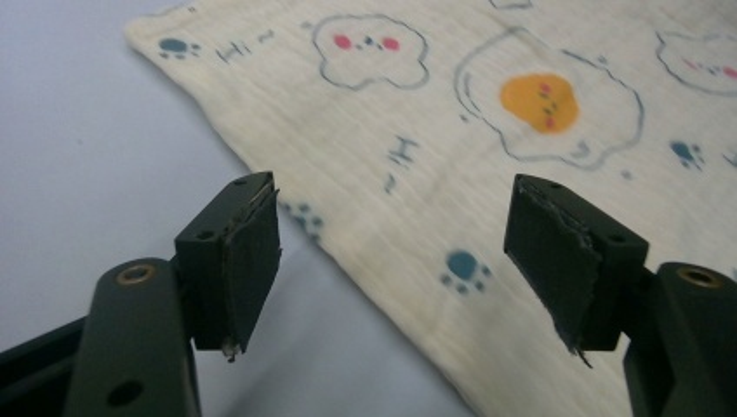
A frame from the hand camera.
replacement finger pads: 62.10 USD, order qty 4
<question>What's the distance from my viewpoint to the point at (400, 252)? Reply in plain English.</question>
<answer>The depth is 5.2 inches.</answer>
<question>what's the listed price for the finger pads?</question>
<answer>The finger pads are listed at 62.10 USD.</answer>
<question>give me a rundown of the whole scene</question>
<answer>A cream cloth printed with paw prints, smiling faces, a fried egg and the word "Hi" lies on a plain pale surface. Two dark gripper jaws with worn inner pads reach in from the bottom of the view, spread apart.</answer>
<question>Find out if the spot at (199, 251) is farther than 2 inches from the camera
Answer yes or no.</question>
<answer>Yes</answer>
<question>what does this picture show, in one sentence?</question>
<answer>An open dark gripper is positioned over a cream cloth with cartoon prints on a pale surface.</answer>
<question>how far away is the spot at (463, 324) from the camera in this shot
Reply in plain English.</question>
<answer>Somewhere near 4.8 inches.</answer>
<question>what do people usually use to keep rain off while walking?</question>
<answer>An umbrella</answer>
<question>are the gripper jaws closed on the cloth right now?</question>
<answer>No, the jaws are open and not holding the cloth.</answer>
